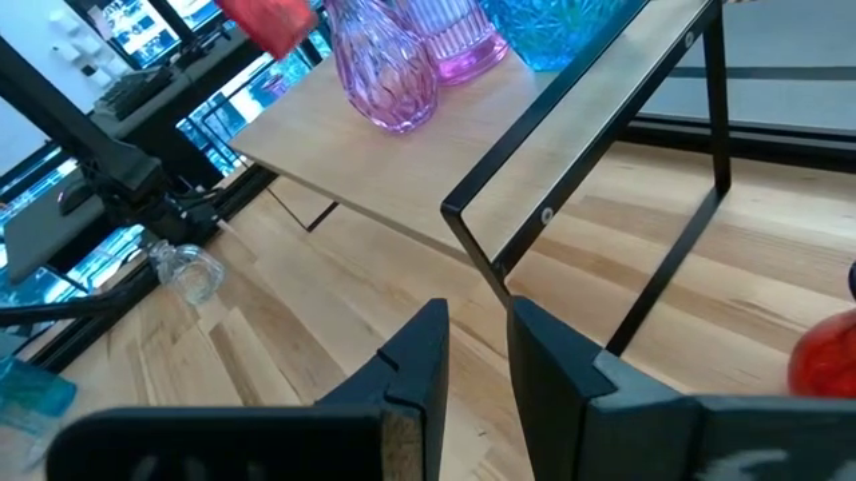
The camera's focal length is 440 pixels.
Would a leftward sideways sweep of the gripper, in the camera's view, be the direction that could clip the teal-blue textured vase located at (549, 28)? no
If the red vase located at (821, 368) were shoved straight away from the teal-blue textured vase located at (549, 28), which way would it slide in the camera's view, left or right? right
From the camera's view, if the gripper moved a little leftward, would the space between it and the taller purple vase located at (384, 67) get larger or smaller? smaller
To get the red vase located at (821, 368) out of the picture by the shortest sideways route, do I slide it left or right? right
